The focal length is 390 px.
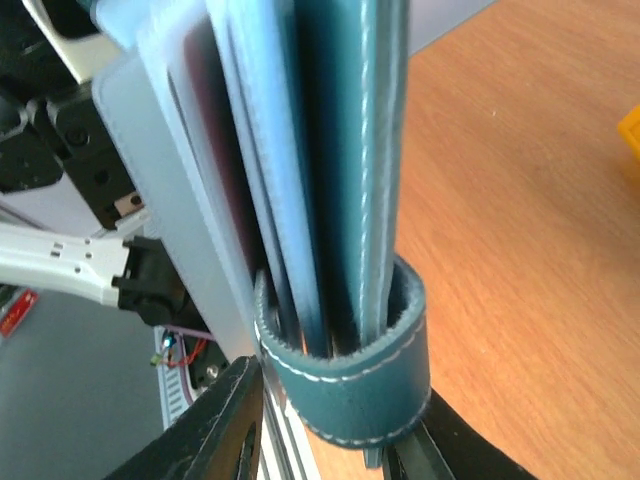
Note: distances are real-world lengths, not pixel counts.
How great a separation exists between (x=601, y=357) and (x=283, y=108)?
405mm

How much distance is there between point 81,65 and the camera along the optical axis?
15.0cm

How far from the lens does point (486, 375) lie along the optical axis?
36.9cm

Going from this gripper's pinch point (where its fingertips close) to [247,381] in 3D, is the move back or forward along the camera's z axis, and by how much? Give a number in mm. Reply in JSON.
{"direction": "back", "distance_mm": 18}

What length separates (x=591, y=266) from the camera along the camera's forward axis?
379 millimetres

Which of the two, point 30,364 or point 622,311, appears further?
point 30,364

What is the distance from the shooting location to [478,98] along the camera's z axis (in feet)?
1.786

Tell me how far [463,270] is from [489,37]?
0.395 metres

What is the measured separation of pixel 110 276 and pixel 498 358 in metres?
0.397

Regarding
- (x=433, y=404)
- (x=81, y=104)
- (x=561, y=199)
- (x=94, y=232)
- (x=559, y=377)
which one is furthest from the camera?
(x=94, y=232)

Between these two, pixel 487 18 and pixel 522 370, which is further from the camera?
pixel 487 18

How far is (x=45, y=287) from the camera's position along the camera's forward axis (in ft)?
1.326

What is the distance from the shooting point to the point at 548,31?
55.4cm

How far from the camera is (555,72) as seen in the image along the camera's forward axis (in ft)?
1.683

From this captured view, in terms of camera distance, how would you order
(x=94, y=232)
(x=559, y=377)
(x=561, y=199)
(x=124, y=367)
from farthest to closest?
1. (x=94, y=232)
2. (x=124, y=367)
3. (x=561, y=199)
4. (x=559, y=377)

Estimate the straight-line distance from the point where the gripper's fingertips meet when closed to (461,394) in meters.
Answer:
0.327

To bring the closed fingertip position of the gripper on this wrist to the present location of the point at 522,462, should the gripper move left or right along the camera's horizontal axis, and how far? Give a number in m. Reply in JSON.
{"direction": "right", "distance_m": 0.171}

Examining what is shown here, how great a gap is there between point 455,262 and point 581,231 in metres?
0.128

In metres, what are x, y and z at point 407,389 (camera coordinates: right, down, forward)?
(0.014, 0.024, 0.062)

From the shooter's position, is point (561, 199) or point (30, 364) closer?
point (561, 199)

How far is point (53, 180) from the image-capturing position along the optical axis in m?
0.260

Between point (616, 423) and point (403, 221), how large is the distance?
0.922 ft

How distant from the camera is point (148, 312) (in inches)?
17.22

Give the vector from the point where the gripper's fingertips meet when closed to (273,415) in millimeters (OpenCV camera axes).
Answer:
(-50, 167, 344)

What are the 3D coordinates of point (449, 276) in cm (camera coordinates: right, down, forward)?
(14.6, 4.3, 43.3)

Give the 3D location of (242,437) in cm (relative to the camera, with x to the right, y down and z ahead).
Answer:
(-1.4, 3.8, 7.5)

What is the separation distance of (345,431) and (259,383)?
0.030 meters
